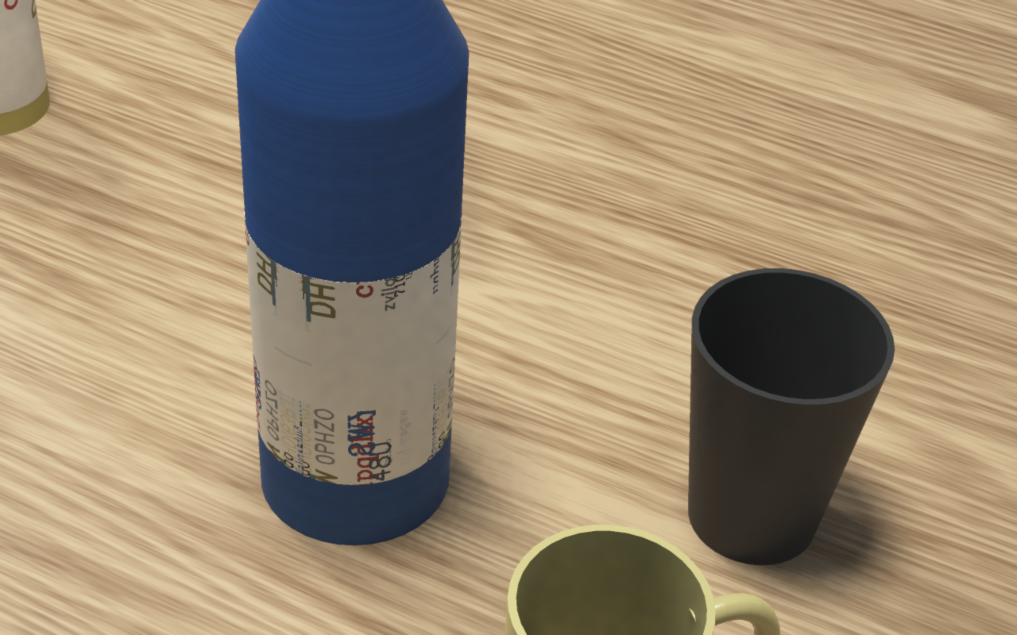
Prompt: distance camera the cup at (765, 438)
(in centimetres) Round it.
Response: 70

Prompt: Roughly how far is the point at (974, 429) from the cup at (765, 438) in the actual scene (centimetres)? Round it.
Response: 19

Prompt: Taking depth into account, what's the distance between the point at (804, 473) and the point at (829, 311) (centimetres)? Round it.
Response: 8

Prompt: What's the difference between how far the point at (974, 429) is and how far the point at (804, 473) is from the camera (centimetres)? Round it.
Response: 12

